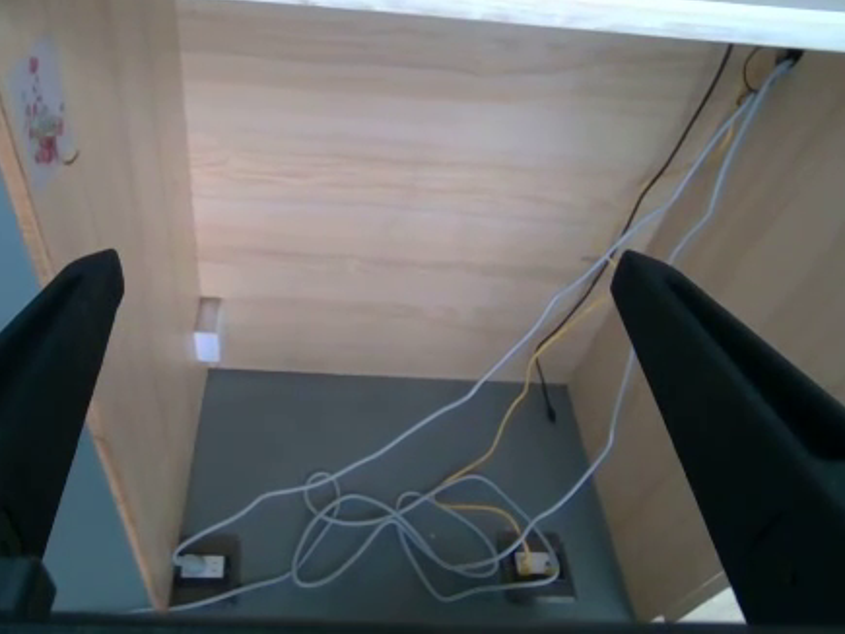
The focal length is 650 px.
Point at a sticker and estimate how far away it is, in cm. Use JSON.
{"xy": [35, 86], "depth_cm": 39.4}
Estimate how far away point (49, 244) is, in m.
0.436
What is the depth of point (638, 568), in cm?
111.0
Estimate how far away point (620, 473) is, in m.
1.175
